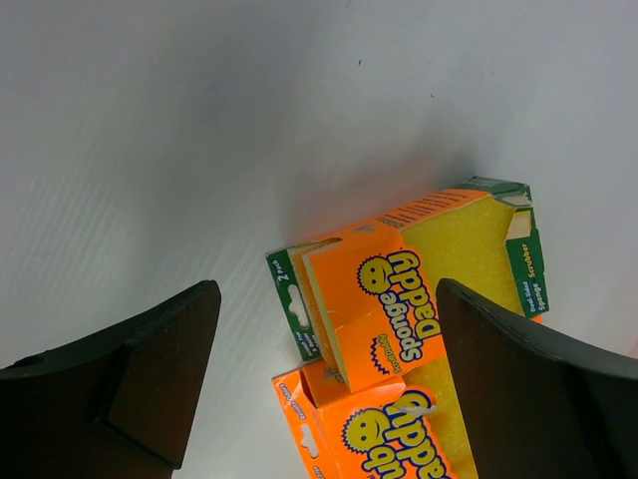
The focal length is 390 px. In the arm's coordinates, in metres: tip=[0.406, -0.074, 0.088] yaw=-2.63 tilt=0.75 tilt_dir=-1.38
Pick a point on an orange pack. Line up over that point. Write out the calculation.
Orange pack: pixel (371, 433)
Spot straight below the gripper: (310, 274)
Gap right in the image ~ 0.032 m
Gap up in the image ~ -0.089 m
Image right, in the arm's axes = (cos(yaw), sin(yaw)) = (cos(-2.63), sin(-2.63)) = (-0.872, -0.490)
Image up, in the arm's axes = (-sin(yaw), cos(yaw)) = (0.490, -0.872)
Move = gap right * image right + gap up * image up = 0.032 * (-0.872, -0.490) + (-0.089) * (0.490, -0.872) = (-0.072, 0.062) m
Target = tip + move = (0.406, -0.074) + (-0.072, 0.062) = (0.334, -0.012) m
Length of the move = sqrt((-0.072)**2 + 0.062**2) = 0.095 m
Lined up before moving (within 0.02 m)? 0.095 >= 0.02, so no
